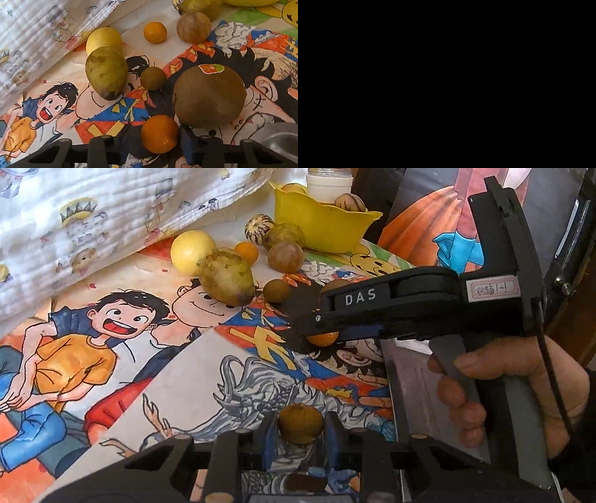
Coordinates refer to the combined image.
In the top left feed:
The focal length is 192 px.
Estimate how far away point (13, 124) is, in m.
0.240
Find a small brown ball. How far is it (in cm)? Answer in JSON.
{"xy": [152, 78], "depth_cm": 20.2}
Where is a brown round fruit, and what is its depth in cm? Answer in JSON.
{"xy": [193, 26], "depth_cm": 23.5}
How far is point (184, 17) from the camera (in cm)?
24.2
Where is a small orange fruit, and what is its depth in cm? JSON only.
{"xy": [159, 133], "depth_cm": 14.5}
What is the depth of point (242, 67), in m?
0.199
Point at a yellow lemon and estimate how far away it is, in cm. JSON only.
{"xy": [103, 38], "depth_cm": 25.1}
